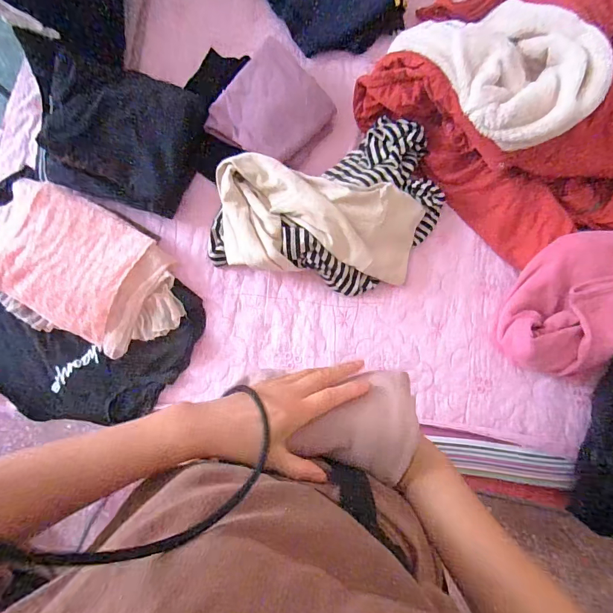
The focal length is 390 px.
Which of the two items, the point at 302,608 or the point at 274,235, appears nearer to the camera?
the point at 302,608

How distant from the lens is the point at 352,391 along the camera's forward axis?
0.361 meters

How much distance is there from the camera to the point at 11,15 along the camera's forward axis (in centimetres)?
72.6

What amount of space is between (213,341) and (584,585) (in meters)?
1.327

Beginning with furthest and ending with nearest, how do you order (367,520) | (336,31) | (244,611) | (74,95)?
(336,31)
(74,95)
(367,520)
(244,611)

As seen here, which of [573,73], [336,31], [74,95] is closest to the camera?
[573,73]

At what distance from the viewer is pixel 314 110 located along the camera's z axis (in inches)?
31.75

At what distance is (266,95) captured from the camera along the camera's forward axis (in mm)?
803

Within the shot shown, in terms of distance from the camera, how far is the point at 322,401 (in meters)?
0.354

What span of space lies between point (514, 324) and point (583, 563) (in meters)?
0.973

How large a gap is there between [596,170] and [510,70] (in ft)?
0.934

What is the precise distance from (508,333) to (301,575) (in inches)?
25.57

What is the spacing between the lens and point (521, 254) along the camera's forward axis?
788 millimetres

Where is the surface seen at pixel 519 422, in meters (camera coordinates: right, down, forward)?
(0.419, 0.228, 0.757)

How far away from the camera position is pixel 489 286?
80.4 centimetres

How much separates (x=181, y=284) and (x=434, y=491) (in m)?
0.611

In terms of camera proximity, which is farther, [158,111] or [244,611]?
[158,111]

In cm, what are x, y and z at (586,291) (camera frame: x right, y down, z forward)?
(49.7, -2.7, 68.4)

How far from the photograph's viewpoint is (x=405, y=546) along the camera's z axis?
0.314m

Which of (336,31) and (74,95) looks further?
(336,31)

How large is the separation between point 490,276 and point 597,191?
0.265m

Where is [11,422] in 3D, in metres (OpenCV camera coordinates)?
(-0.954, 0.374, 1.248)

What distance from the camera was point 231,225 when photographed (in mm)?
761
